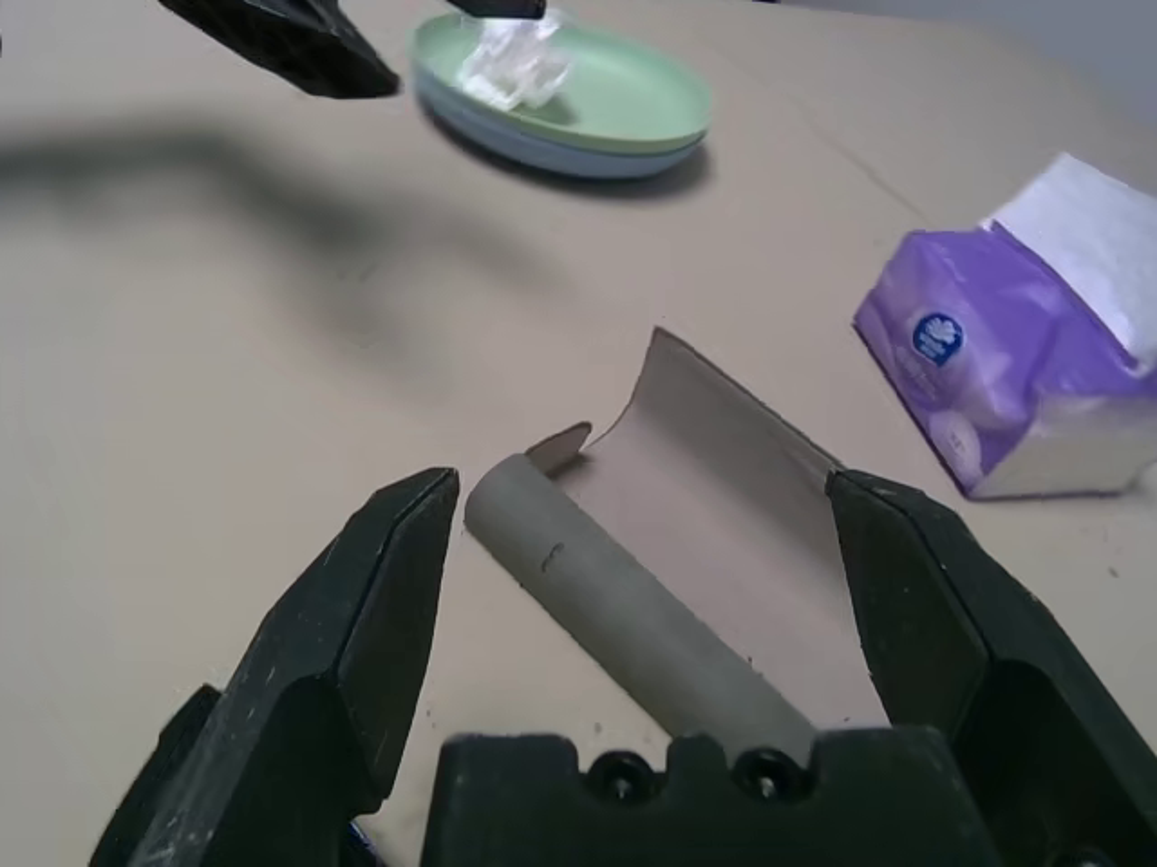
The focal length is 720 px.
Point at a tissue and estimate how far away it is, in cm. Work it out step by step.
Pixel: (512, 71)
Edges: (460, 69), (566, 56)
Span in the image = sqrt((566 - 460)**2 + (69 - 56)**2) = 107 px
Real span ~ 6.3 cm
Distance from the camera = focal length * real span / span in the image = 720 * 6.3 / 107 = 42.4 cm
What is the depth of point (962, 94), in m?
0.745
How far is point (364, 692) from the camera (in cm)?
8.1
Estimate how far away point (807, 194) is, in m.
0.479
